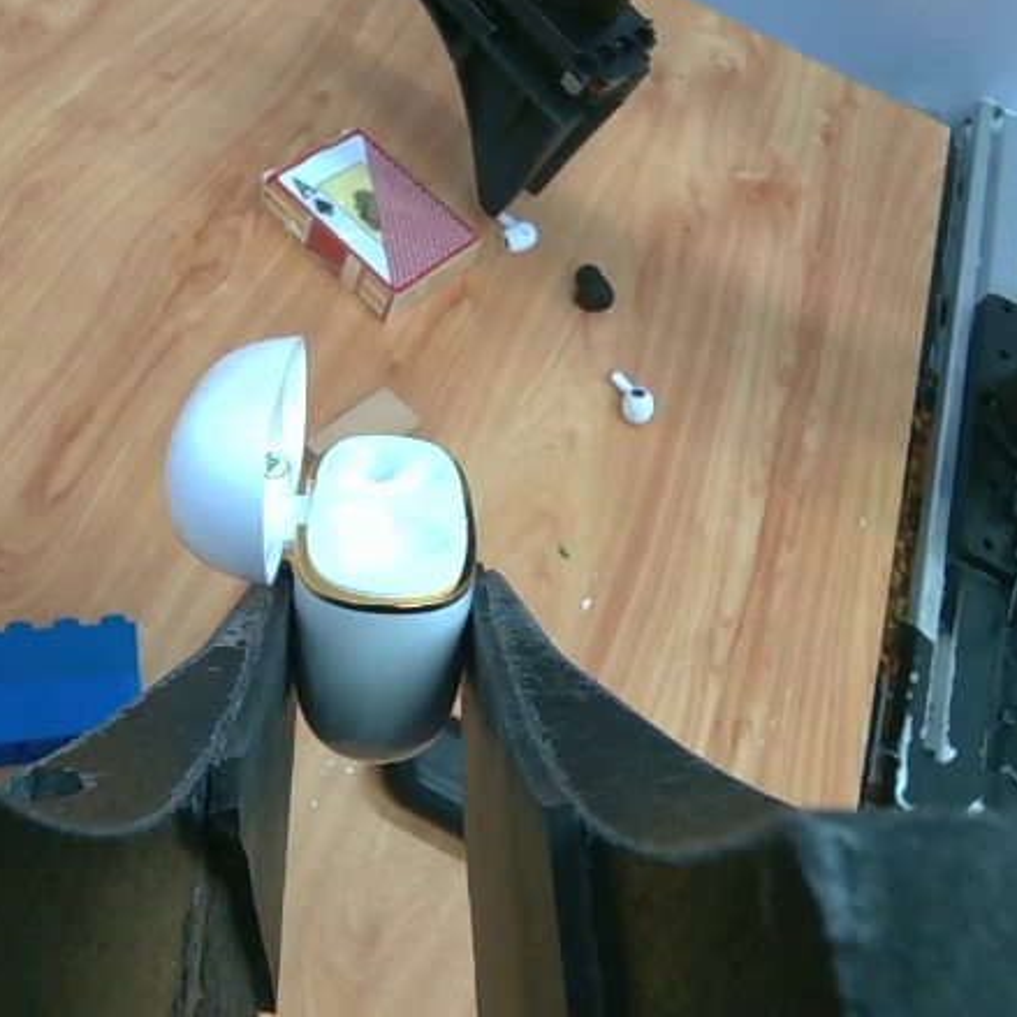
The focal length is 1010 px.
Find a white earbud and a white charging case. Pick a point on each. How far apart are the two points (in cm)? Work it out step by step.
White earbud: at (522, 235), depth ≈ 53.0 cm
White charging case: at (371, 531), depth ≈ 12.1 cm
Gap in the image plane ≈ 14.9 cm
Depth gap = 53.0 - 12.1 = 40.9 cm
Straight-line distance = √(gap in the image plane² + depth gap²) = √(14.9² + 40.9²) = 43.5 cm
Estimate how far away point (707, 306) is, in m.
0.549
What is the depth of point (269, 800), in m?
0.100
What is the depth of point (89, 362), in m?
0.437
